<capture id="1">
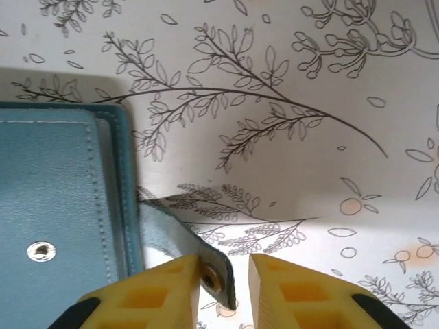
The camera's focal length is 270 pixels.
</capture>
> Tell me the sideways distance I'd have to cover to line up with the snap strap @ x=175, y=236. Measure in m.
0.020 to the left
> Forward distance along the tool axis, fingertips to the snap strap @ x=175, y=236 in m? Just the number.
0.018
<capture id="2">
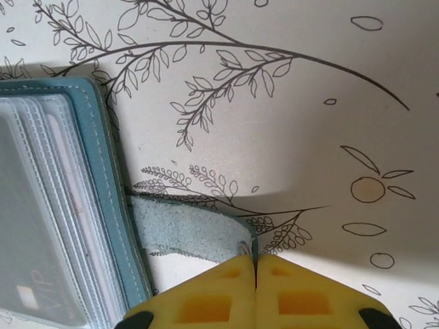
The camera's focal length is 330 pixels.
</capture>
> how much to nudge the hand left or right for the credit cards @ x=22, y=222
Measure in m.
0.082 to the left
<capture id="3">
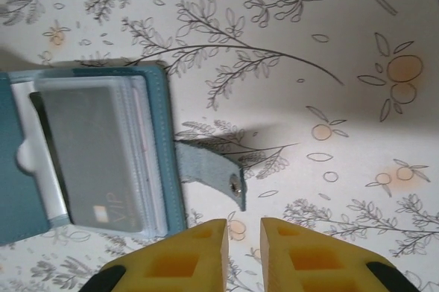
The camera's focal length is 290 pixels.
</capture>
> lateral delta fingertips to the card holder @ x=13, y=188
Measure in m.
0.139 to the left
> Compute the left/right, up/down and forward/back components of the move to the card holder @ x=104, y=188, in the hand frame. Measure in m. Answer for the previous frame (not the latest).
0.048 to the left, 0.014 up, 0.022 forward
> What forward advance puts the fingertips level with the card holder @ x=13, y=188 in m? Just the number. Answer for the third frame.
0.073
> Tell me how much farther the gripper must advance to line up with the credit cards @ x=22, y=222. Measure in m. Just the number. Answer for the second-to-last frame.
0.025
